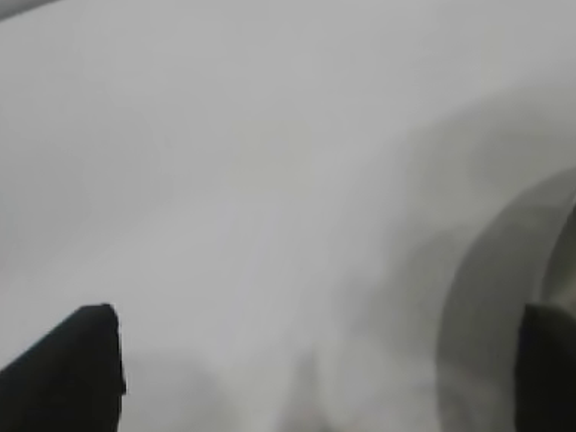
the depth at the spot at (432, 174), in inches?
14.3 in
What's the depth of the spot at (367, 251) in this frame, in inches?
13.7 in
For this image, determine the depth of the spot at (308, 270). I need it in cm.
34.5 cm
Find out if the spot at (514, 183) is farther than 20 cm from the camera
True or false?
true
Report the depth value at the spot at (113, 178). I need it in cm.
35.2 cm
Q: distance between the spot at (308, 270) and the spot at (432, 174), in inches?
3.0 in
